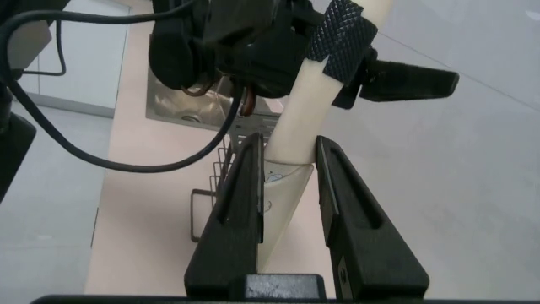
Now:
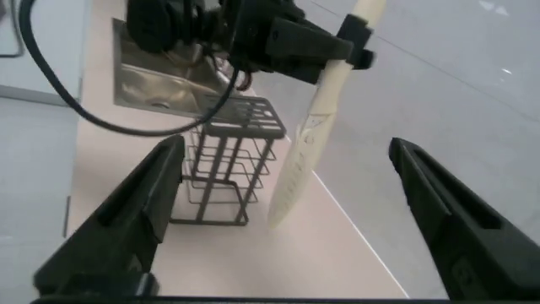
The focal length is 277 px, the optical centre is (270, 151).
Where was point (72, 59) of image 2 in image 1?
[113, 71]
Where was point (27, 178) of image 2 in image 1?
[67, 183]
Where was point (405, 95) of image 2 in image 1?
[447, 112]
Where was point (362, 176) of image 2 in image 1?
[396, 198]
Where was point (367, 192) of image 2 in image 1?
[402, 217]
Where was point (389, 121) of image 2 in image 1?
[428, 140]
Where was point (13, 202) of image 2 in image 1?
[53, 205]
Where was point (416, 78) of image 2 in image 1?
[460, 95]
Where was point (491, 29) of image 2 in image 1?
out of view
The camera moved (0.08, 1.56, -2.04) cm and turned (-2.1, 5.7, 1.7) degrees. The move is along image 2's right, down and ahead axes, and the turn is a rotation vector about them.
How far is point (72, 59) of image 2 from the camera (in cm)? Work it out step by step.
Same point in image 1: (113, 71)
Lens distortion: small
Corrected for the turn = (113, 71) rotated by (2.1, -5.7, -1.7) degrees = (69, 60)
Disparity in x = 69 − 72 = -3 px, too small to triangulate
Depth by eye ≈ 156.9 cm
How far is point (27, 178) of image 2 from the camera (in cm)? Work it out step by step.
Same point in image 1: (67, 183)
Lens distortion: small
Corrected for the turn = (67, 183) rotated by (2.1, -5.7, -1.7) degrees = (23, 182)
Disparity in x = 23 − 27 = -4 px, too small to triangulate
Depth by eye ≈ 127.5 cm
